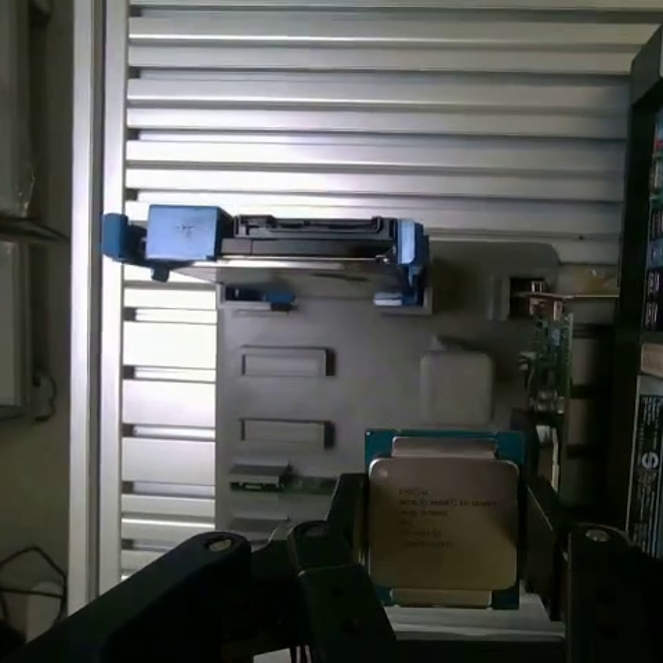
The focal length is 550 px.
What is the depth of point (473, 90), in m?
0.35
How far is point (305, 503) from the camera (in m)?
0.34
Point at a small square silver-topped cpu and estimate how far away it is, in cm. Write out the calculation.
Location: (442, 514)
Opposite edges: (442, 588), (444, 456)
Size in the image = √((444 − 442)² + (588 − 456)²) = 132 px
True size ≈ 3.3 cm
Distance from the camera = focal length × true size / size in the image = 550 × 3.3 / 132 = 13.8 cm
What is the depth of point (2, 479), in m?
1.24
